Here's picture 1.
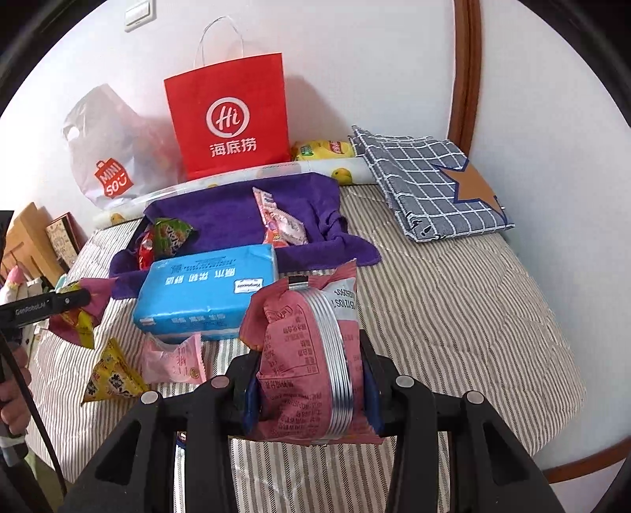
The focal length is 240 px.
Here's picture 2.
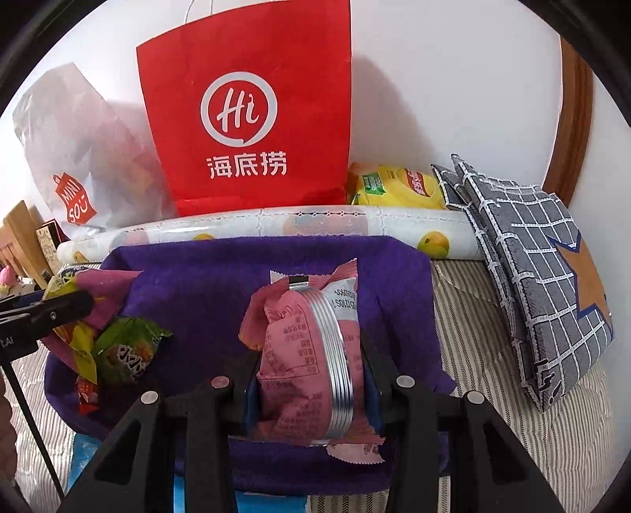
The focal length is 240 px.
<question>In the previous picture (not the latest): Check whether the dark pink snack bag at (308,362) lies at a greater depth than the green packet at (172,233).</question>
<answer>No</answer>
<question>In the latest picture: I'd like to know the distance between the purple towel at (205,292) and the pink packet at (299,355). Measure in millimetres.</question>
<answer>Taking depth into account, the purple towel at (205,292) and the pink packet at (299,355) are 175 millimetres apart.</answer>
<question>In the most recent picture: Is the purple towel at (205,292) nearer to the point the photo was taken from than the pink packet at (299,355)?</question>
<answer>No</answer>
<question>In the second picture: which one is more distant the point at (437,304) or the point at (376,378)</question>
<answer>Looking at the point at (437,304) and the point at (376,378), the one further back is the point at (437,304).</answer>
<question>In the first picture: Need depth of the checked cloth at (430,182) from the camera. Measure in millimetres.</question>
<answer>The depth of the checked cloth at (430,182) is 402 millimetres.</answer>
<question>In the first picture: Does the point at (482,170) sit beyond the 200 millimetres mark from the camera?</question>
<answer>Yes</answer>
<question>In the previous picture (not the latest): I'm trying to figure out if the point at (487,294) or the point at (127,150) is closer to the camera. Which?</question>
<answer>Between the point at (487,294) and the point at (127,150), the one closer to the camera is the point at (487,294).</answer>
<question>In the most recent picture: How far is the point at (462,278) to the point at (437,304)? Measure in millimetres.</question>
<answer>In the real scene, the point at (462,278) and the point at (437,304) are separated by 57 millimetres, point to point.</answer>
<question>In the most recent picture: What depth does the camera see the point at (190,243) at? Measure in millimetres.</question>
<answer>The distance between the camera and the point at (190,243) comes out to 236 millimetres.</answer>
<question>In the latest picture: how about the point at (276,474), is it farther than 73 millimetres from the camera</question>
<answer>Yes</answer>
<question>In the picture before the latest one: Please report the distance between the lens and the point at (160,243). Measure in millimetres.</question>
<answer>Seen from the camera, the point at (160,243) lies at a depth of 298 millimetres.</answer>
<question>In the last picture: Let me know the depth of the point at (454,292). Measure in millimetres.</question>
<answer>The point at (454,292) sits 229 millimetres from the camera.</answer>
